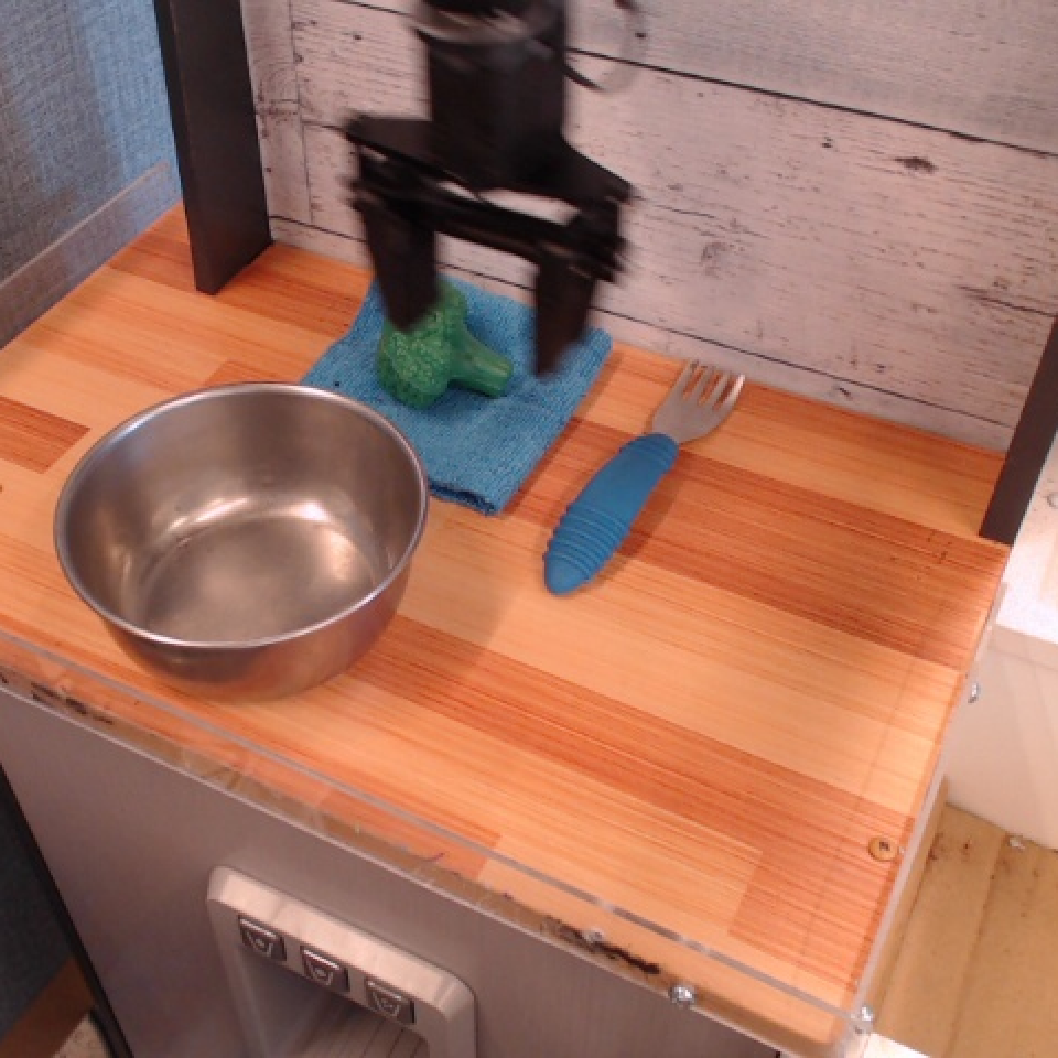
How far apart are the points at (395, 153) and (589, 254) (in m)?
0.071
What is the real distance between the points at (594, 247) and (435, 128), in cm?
6.1
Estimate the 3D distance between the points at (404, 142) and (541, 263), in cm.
6.2
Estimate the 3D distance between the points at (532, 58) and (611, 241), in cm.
5.9
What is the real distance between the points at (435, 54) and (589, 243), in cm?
7.3
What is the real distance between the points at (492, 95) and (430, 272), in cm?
9.0
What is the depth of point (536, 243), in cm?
42.3
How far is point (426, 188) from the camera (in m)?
0.444
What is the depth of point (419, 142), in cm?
43.0
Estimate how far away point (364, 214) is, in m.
0.442
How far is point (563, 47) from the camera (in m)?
0.413
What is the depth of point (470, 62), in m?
0.389
